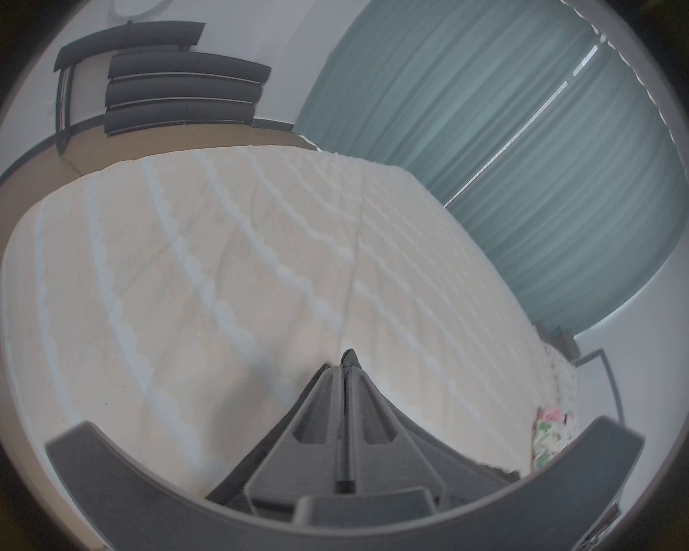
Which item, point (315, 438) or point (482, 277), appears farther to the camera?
point (482, 277)

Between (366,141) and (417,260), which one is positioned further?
(366,141)

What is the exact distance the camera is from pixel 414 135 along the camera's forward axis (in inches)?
45.92

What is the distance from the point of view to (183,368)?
0.323ft

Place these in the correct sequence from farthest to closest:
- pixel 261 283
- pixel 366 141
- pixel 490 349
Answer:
1. pixel 366 141
2. pixel 490 349
3. pixel 261 283

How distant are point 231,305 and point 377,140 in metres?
1.70

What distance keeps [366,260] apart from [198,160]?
0.977 feet

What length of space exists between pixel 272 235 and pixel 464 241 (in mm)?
850

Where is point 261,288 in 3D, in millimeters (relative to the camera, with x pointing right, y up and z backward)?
(-79, -12, -169)

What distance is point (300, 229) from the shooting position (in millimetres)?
245

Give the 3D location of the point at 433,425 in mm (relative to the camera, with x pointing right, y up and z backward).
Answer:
(106, -178, -171)

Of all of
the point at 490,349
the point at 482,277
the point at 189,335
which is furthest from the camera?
the point at 482,277

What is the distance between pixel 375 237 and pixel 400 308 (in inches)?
5.59

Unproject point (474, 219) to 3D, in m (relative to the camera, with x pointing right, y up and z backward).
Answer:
(0.969, 0.412, -1.183)

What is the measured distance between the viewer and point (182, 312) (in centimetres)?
11.7

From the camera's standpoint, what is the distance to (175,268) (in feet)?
0.43

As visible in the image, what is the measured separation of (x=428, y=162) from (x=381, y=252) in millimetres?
1335

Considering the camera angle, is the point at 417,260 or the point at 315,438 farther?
the point at 417,260

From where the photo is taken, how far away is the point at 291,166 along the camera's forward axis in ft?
1.06

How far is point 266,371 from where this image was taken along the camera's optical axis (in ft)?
0.43

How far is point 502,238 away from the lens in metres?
1.11

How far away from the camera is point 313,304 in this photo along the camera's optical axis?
18.9 centimetres

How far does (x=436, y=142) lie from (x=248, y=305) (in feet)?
5.18
